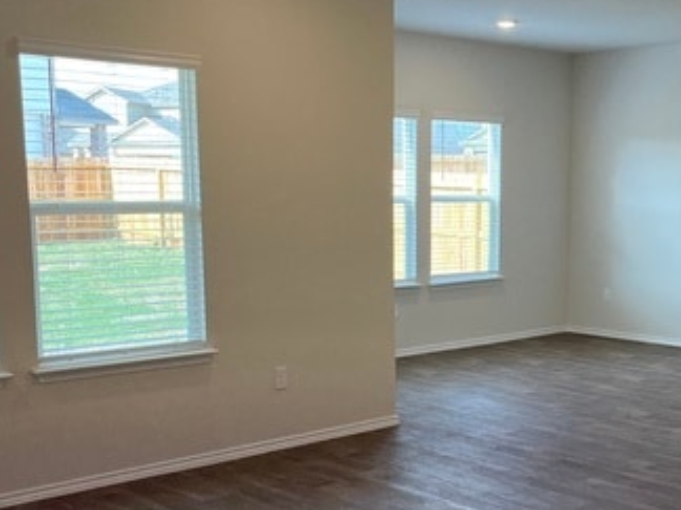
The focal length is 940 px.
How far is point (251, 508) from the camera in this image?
4.19 m

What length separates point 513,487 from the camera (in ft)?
14.3

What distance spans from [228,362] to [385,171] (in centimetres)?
146

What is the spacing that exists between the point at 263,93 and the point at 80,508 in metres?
2.23

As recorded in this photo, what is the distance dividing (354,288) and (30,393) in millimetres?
1866

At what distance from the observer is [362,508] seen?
4139 millimetres

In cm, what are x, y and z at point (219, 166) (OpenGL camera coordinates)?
(-59, 43, -487)

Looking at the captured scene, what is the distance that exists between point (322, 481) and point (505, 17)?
158 inches

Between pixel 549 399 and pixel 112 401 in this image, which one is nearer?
pixel 112 401

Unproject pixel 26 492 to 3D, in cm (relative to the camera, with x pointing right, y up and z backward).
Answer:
(-142, -108, -437)

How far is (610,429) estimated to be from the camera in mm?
5431

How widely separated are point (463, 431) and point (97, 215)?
2374 mm

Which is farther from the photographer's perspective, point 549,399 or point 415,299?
point 415,299

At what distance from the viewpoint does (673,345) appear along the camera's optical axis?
27.2 feet

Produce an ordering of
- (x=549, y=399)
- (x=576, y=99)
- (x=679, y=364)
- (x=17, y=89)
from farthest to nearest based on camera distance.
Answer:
(x=576, y=99)
(x=679, y=364)
(x=549, y=399)
(x=17, y=89)

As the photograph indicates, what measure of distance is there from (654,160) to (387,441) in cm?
455

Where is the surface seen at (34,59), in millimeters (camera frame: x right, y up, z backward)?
(-1315, 838, -4358)

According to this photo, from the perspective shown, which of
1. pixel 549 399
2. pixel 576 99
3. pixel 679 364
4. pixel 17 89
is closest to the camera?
pixel 17 89

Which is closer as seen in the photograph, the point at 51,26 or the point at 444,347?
the point at 51,26

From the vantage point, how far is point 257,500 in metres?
4.31

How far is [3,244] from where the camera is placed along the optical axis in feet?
14.0

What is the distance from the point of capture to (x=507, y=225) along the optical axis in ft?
28.4

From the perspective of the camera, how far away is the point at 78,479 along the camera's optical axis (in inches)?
178
